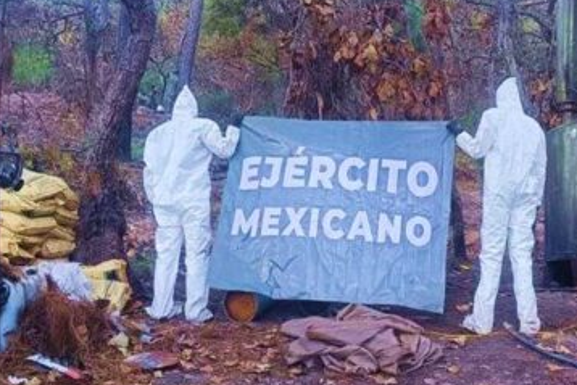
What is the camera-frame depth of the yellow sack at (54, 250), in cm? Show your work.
Edge pixels: (39, 248), (75, 248)
Real size across the view ≈ 29.7 cm
Apparent size = 75 − 39 = 36 px
Focal length ≈ 870 px
Distance from the camera = focal length × real size ÷ apparent size = 870 × 29.7 ÷ 36 = 717.8 cm
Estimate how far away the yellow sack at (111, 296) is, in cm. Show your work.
Edge pixels: (91, 293), (131, 293)
Real size across the view ≈ 29.4 cm
Apparent size = 131 − 91 = 40 px
Distance from the camera = focal length × real size ÷ apparent size = 870 × 29.4 ÷ 40 = 639.5 cm
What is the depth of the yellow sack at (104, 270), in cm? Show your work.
Edge pixels: (82, 268), (127, 268)
Real size across the view ≈ 34.7 cm
Apparent size = 127 − 82 = 45 px
Distance from the camera = focal length × real size ÷ apparent size = 870 × 34.7 ÷ 45 = 670.9 cm
